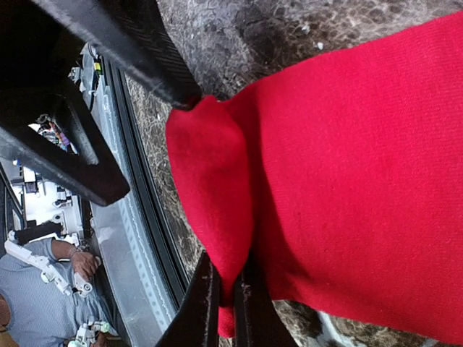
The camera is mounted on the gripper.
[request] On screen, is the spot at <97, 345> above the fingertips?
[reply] No.
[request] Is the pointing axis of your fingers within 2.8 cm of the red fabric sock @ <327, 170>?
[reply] No.
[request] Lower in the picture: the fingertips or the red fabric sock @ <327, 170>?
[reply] The fingertips.
